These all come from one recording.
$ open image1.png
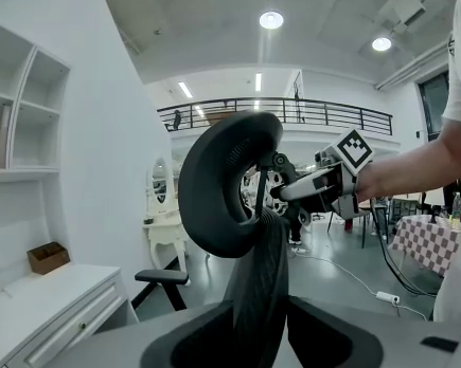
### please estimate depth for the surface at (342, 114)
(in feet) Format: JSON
{"estimate_ft": 13.9}

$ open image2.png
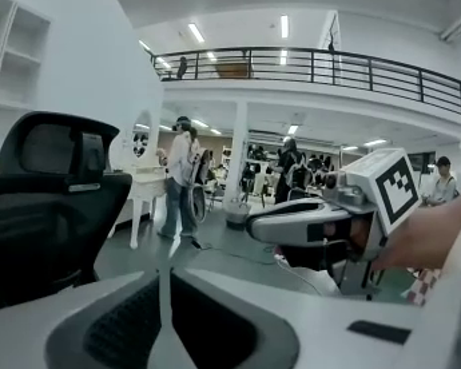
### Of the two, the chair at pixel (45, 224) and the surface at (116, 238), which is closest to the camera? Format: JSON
{"estimate": "chair at pixel (45, 224)"}

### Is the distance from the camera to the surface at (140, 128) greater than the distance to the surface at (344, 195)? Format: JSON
{"estimate": true}

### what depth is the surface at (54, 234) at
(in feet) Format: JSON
{"estimate_ft": 1.3}

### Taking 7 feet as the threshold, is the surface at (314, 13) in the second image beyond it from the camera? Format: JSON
{"estimate": true}

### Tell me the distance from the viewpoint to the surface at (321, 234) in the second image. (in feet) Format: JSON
{"estimate_ft": 0.8}

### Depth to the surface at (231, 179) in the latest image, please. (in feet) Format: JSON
{"estimate_ft": 14.6}

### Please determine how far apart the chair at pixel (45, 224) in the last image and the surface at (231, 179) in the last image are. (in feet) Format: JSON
{"estimate_ft": 13.6}

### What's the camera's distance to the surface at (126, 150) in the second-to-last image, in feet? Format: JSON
{"estimate_ft": 5.3}

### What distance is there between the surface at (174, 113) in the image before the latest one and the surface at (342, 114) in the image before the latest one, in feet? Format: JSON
{"estimate_ft": 17.9}

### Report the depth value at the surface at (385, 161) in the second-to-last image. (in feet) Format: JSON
{"estimate_ft": 0.8}

